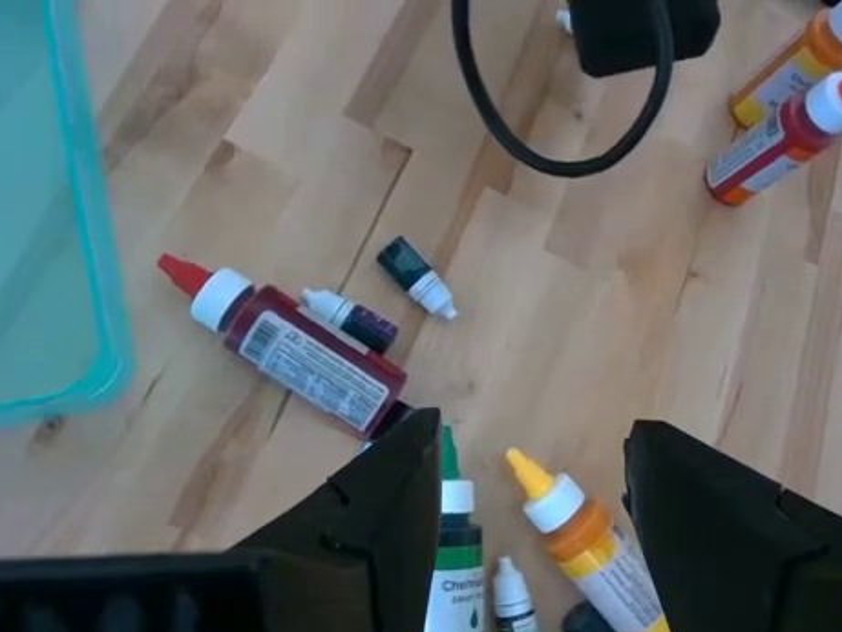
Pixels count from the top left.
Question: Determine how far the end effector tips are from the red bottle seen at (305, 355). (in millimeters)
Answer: Approximately 168 millimeters

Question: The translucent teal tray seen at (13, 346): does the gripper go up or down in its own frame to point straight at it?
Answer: Down

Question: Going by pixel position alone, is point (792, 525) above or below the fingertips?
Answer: Below

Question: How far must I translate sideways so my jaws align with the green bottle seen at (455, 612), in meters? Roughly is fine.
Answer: 0.02 meters left

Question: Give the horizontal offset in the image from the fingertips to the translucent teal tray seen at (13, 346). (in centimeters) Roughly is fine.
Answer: 22 centimeters left

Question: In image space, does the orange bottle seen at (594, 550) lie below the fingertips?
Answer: Yes

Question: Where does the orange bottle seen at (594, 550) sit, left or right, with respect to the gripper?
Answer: Right

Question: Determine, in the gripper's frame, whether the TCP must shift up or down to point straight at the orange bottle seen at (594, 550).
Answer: Down

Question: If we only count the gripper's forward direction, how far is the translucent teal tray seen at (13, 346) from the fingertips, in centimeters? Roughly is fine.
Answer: Approximately 14 centimeters

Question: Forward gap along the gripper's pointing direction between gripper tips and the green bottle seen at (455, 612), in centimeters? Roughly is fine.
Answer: Approximately 9 centimeters

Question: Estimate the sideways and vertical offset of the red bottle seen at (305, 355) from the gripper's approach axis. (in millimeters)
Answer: 88 millimeters left, 39 millimeters down

